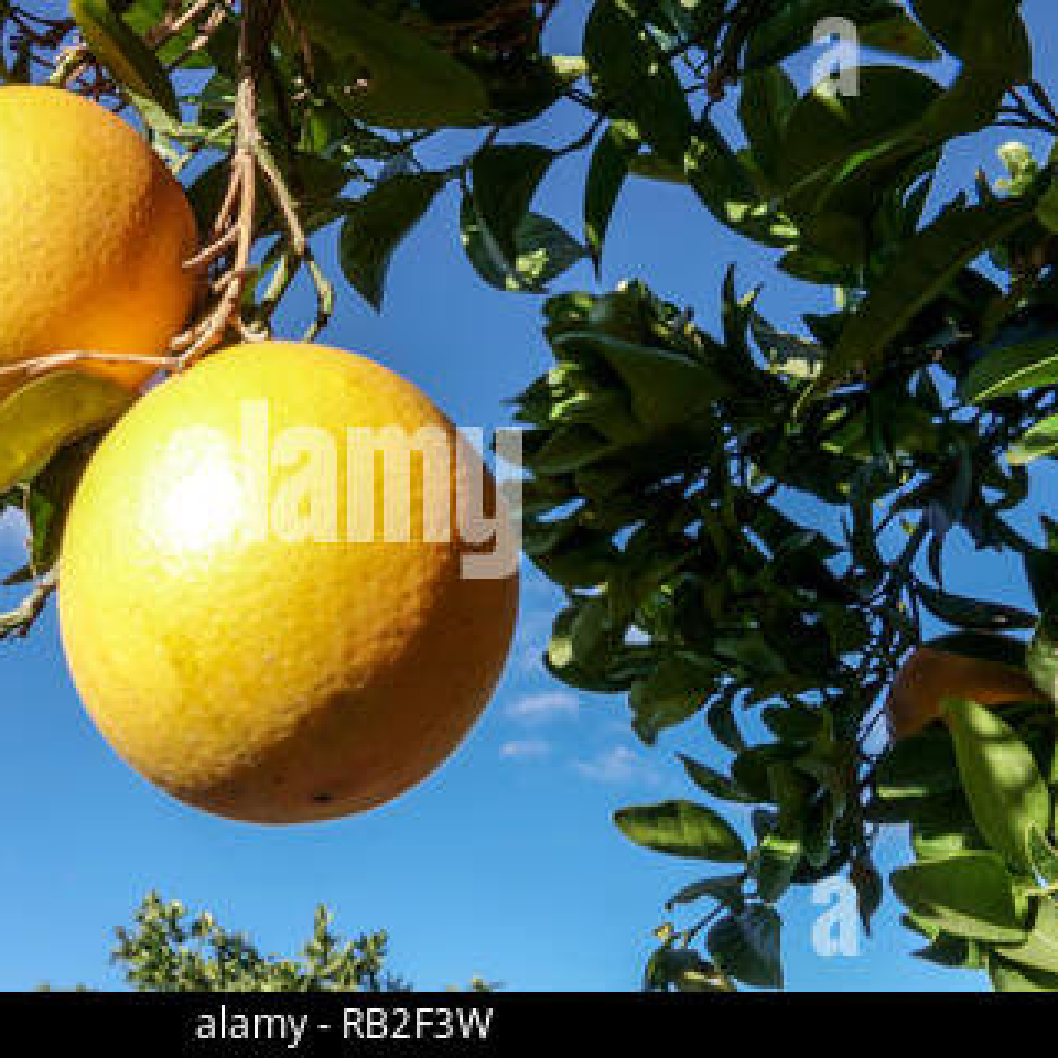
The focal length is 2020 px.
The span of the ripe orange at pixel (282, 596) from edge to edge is 8 centimeters.
